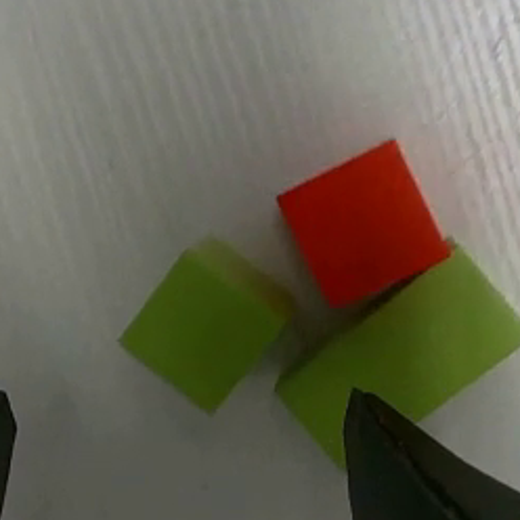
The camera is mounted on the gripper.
1. Is the red block at pixel <363, 223>'s center x pixel coordinate less than the green block at pixel <447, 328>'s?
yes
2. A box must be placed so both the green block at pixel <447, 328> and the red block at pixel <363, 223> are to its right in the image. Which one should it sit just beside, the green block at pixel <447, 328> or the red block at pixel <363, 223>?
the red block
3. Discarding the one that sits lower in the picture, which of the green block at pixel <447, 328> or the red block at pixel <363, 223> is kept?
the red block
4. Treating the picture as a map oriented with north at the top, which is further south: the red block at pixel <363, 223> or the green block at pixel <447, 328>?
the green block
